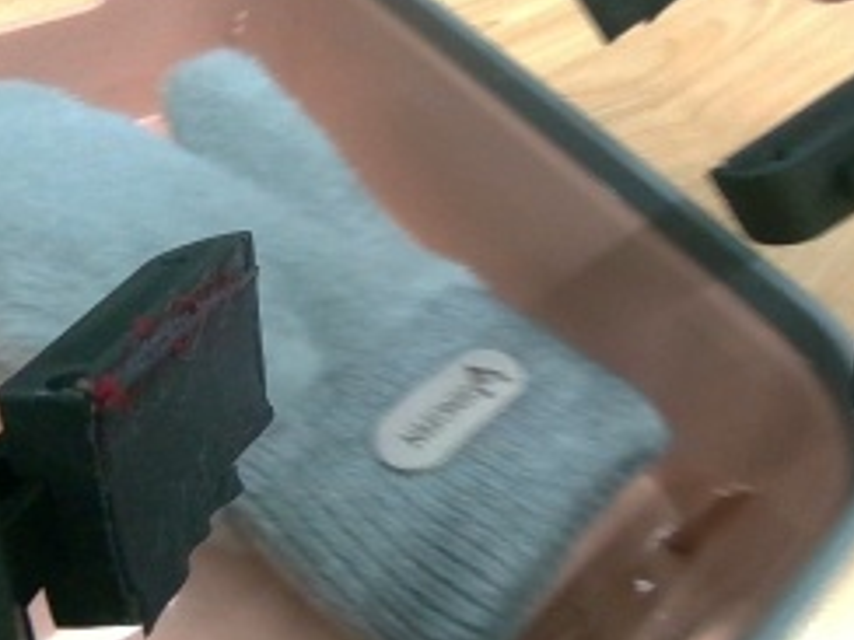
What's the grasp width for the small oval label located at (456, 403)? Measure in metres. 0.015 m
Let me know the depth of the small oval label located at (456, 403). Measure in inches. 6.2 in
